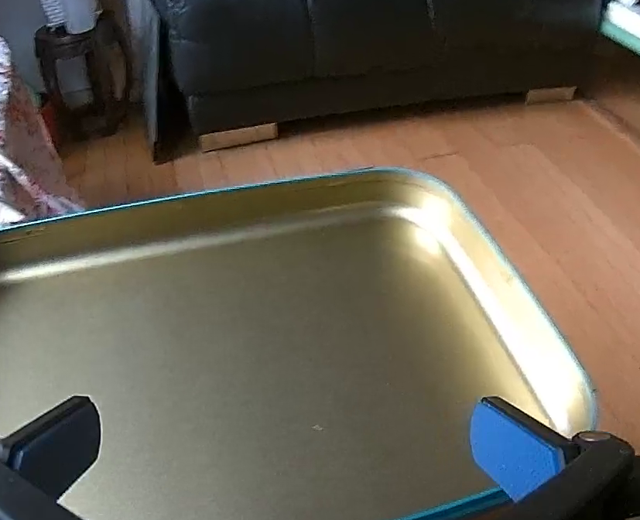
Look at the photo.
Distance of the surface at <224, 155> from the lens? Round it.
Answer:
~110 cm
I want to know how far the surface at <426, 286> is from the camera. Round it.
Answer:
~31 cm
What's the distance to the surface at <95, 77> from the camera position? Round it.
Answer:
~110 cm
